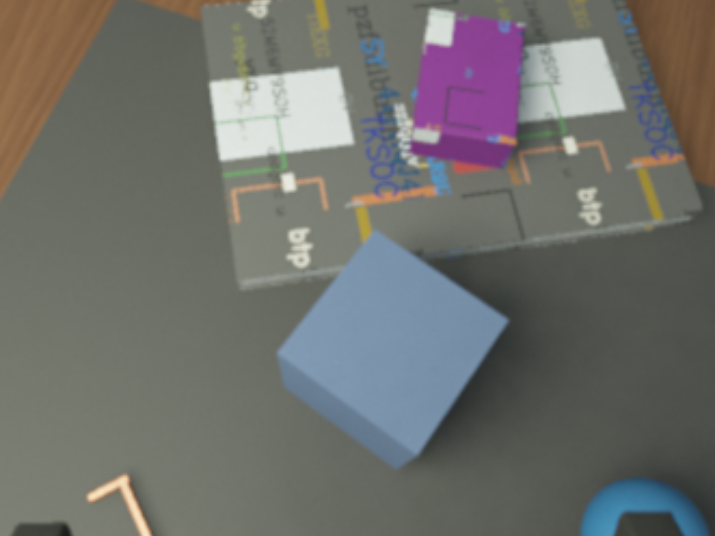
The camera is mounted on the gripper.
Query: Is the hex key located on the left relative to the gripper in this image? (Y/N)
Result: Y
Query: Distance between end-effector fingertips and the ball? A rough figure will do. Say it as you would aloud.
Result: sixteen centimetres
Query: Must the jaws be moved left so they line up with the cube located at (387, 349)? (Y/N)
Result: N
